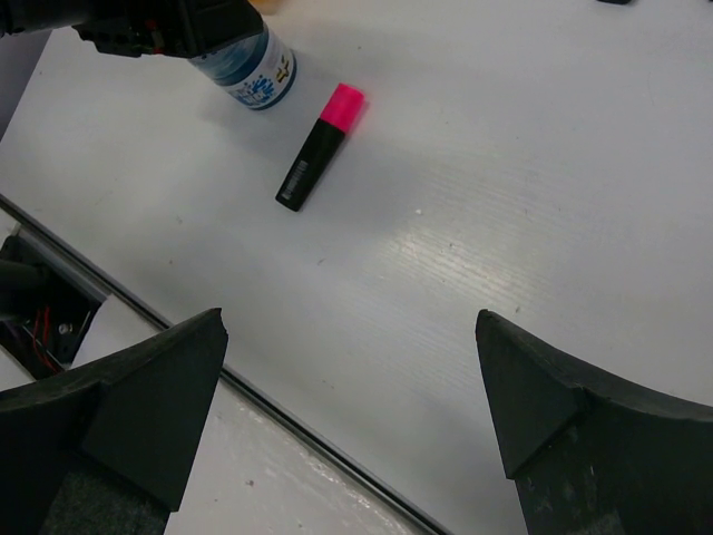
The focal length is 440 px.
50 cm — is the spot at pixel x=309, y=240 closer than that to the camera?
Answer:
Yes
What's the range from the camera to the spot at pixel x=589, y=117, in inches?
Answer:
That's 10.5 in.
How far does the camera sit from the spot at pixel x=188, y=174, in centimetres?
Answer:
The camera is 41.3 cm from the spot at pixel x=188, y=174.
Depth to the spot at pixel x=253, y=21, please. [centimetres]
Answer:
Approximately 29.8 cm.
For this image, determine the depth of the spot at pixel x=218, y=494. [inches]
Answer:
The spot at pixel x=218, y=494 sits about 12.8 in away.
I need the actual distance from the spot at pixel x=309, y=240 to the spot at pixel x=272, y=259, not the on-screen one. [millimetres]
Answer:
Best guess: 36 mm.
